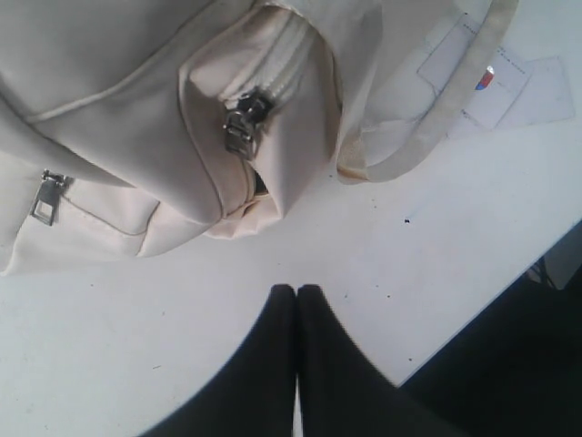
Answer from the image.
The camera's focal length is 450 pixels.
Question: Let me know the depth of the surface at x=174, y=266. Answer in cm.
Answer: 27.2 cm

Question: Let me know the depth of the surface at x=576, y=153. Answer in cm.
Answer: 33.4 cm

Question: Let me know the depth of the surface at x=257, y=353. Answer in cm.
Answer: 8.2 cm

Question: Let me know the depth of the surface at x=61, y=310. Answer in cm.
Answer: 25.6 cm

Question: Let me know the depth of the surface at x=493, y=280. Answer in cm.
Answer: 29.9 cm

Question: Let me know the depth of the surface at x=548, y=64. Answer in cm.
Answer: 34.0 cm

